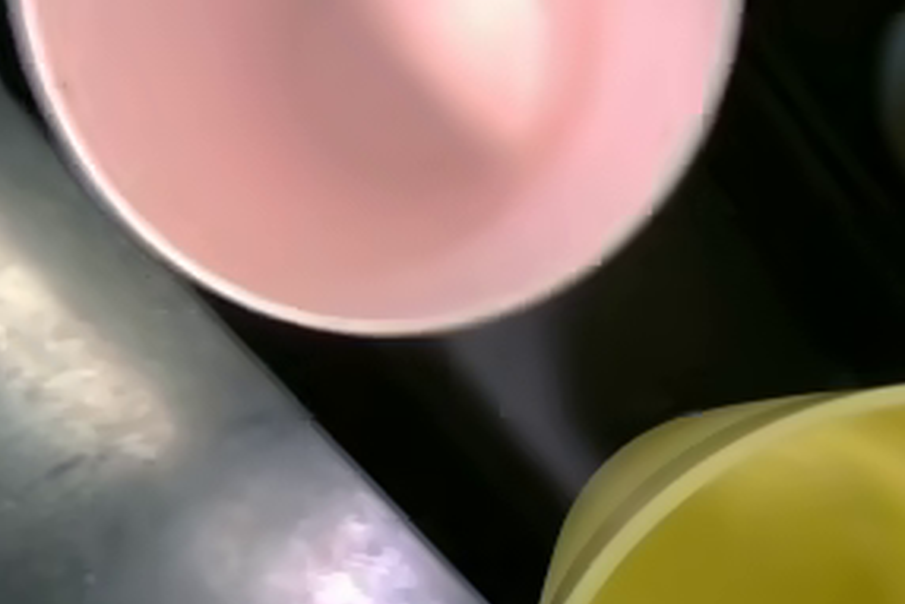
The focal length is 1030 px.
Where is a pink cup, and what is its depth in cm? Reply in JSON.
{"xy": [378, 14], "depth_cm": 18.1}
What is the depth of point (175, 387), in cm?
20.2
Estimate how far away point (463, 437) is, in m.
0.21
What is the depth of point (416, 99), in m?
0.18
